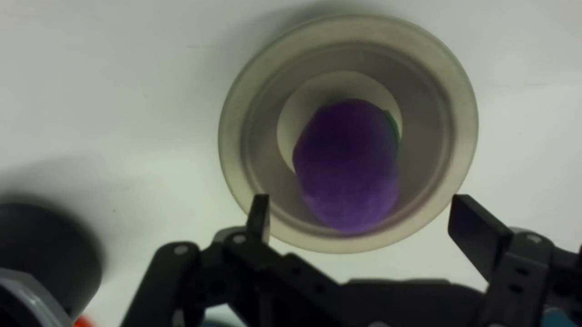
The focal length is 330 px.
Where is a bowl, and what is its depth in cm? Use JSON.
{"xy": [378, 47], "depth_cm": 18.6}
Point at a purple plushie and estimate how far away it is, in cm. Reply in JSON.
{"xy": [344, 151], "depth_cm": 18.1}
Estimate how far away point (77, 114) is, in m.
0.233
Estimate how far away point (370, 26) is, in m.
0.176
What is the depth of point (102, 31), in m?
0.209
